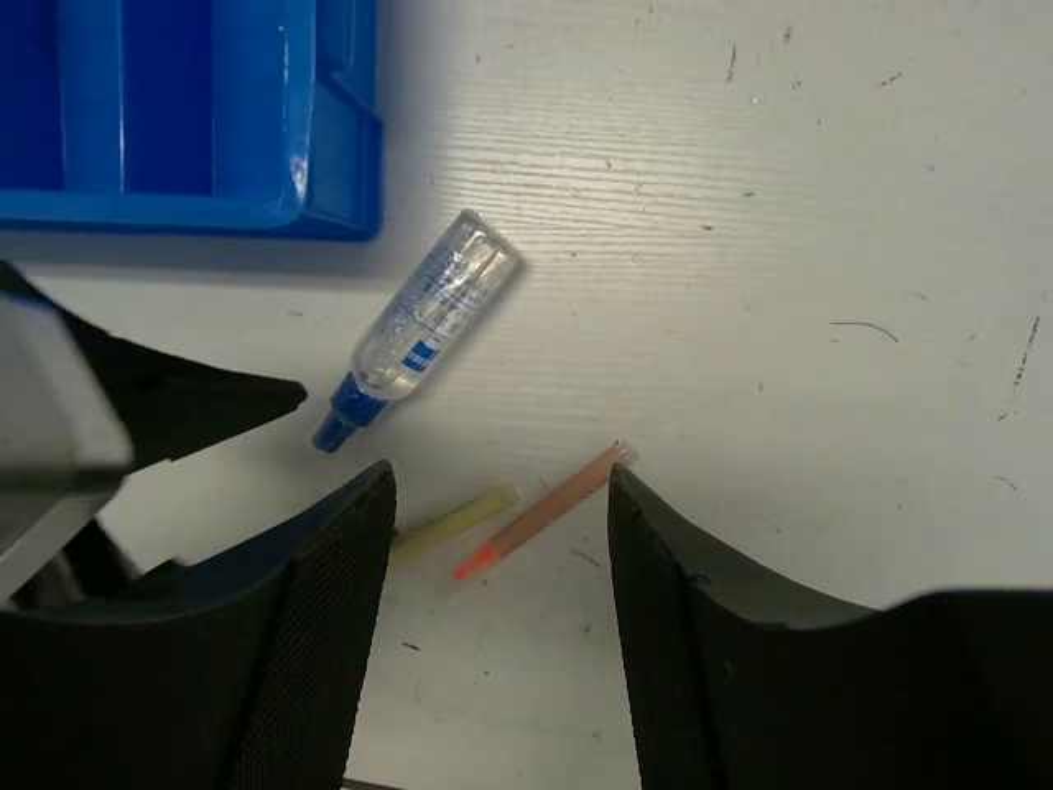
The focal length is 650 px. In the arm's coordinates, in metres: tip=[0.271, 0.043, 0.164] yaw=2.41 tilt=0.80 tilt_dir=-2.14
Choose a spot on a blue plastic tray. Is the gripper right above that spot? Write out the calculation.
Blue plastic tray: pixel (173, 116)
Where the gripper would land: (568, 407)
Gap right in the picture: about -0.170 m
Gap up in the picture: about 0.127 m
Picture right, in the arm's axes = (cos(yaw), sin(yaw)) = (cos(2.41), sin(2.41)) = (-0.744, 0.668)
Picture up, in the arm's axes = (-sin(yaw), cos(yaw)) = (-0.668, -0.744)
Move = gap right * picture right + gap up * picture up = -0.170 * (-0.744, 0.668) + 0.127 * (-0.668, -0.744) = (0.042, -0.208) m
New position = tip + move = (0.271, 0.043) + (0.042, -0.208) = (0.313, -0.165) m
Distance to move = sqrt(0.042^2 + (-0.208)^2) = 0.212 m
Lined up (within 0.02 m)? 0.212 >= 0.02, so no
